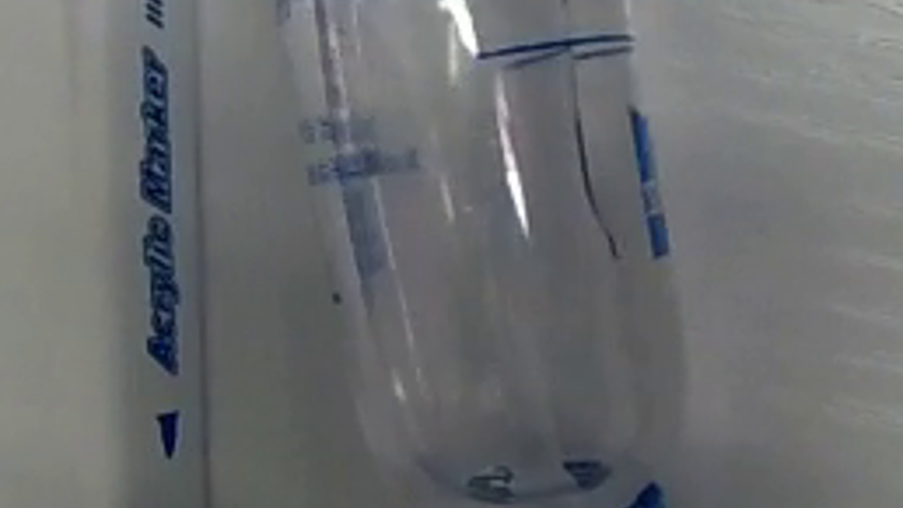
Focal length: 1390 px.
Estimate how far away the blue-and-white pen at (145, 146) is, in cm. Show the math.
True span ≈ 1.1 cm
Edges: (84, 149), (192, 145)
Span in the image = sqrt((192 - 84)^2 + (149 - 145)^2) = 108 px
Depth = focal length * true span / span in the image = 1390 * 1.1 / 108 = 14.2 cm
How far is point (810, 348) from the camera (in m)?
0.14
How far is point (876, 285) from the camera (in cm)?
14.1
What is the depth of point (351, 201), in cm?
12.6
